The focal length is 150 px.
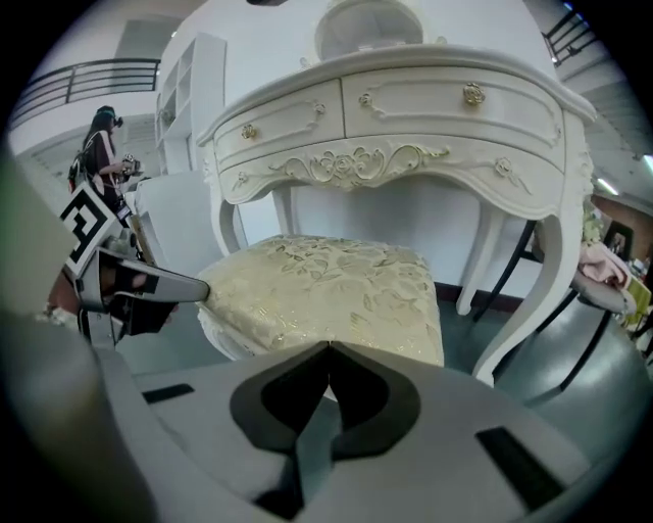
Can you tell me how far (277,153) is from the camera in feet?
0.90

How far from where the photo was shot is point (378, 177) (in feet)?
0.74

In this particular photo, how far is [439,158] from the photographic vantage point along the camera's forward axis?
0.17 metres

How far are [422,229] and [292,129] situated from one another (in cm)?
62.2

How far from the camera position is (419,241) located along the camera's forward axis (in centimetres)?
64.2

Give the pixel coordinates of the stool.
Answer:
(328, 282)

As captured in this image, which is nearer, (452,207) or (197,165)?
(452,207)

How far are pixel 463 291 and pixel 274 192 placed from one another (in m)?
1.00

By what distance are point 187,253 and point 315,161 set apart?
1.01 meters

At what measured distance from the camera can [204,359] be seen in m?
0.60

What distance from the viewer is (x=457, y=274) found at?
62.2cm

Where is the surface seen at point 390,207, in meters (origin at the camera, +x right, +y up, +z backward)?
(0.272, 0.247, -0.630)

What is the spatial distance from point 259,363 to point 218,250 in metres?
1.18

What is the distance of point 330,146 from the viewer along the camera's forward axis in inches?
9.24

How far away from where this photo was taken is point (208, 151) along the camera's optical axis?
1.136 feet

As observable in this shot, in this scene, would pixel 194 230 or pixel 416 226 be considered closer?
pixel 416 226

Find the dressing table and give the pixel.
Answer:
[408,111]

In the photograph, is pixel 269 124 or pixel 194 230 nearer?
pixel 269 124

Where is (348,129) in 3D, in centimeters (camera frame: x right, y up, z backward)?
(3.4, 22.9, -21.2)
